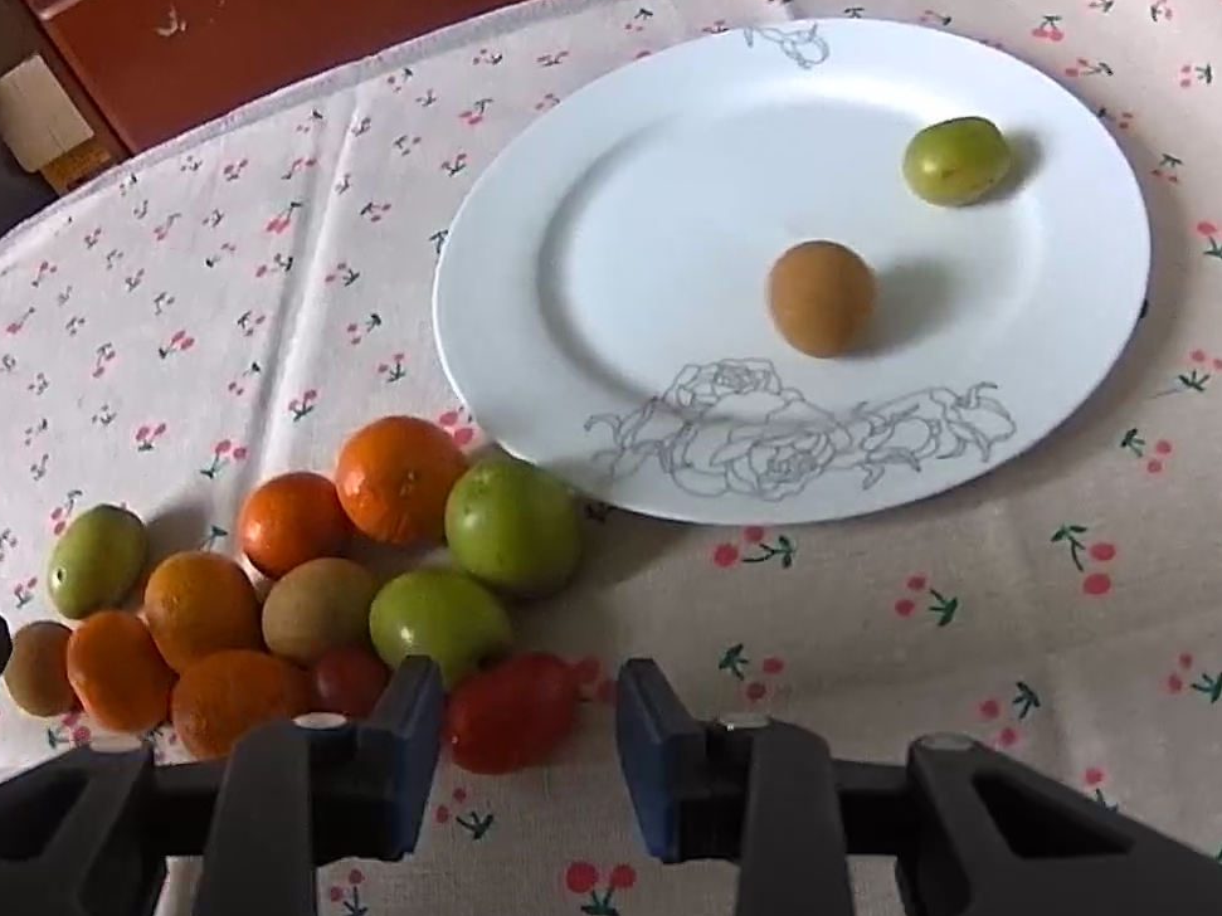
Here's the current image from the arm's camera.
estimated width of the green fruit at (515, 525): 1.2in
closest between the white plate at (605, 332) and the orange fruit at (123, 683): the orange fruit
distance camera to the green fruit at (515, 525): 7.9in
